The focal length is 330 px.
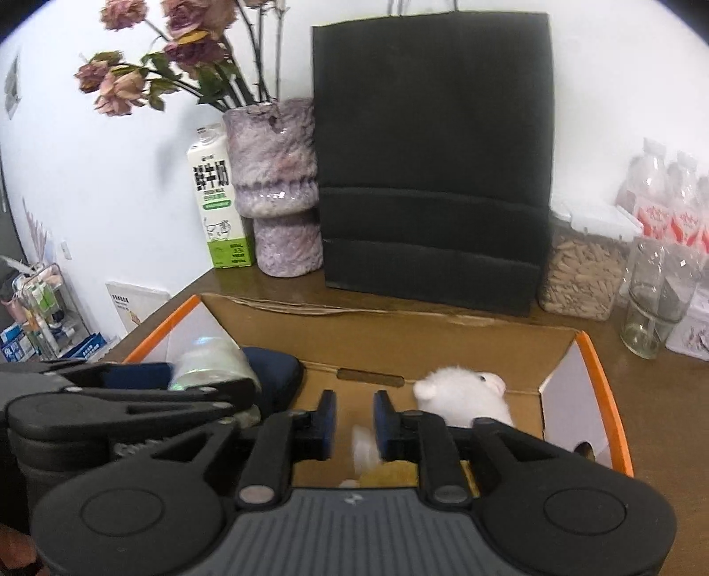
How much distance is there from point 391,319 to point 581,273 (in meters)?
0.23

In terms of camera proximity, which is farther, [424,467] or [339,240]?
[339,240]

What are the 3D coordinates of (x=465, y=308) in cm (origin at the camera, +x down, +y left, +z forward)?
(-1.3, -12.6, 36.6)

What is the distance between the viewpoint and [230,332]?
0.991 feet

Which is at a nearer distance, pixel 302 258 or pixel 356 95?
pixel 356 95

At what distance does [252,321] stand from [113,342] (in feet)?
4.24

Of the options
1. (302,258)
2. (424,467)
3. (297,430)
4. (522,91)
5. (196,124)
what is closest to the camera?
(424,467)

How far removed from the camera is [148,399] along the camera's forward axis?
0.11 m

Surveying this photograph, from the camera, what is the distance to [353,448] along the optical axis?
0.23m

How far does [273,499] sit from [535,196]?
1.054ft

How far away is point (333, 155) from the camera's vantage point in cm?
33.0

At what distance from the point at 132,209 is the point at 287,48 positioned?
593 millimetres

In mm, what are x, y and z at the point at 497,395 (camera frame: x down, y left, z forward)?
(49, -92, 195)

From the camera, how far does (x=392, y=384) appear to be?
0.27m

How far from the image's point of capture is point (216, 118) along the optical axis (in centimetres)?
46.5

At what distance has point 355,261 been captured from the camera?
0.39 meters

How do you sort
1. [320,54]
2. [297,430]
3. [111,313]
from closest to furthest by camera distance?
1. [297,430]
2. [320,54]
3. [111,313]

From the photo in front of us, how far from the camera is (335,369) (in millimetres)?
289

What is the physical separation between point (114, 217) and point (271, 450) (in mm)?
995

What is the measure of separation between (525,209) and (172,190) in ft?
2.19

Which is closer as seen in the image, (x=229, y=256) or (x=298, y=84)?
(x=298, y=84)

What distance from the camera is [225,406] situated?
0.405ft

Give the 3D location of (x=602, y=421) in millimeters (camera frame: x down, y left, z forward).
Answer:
(59, -142, 144)
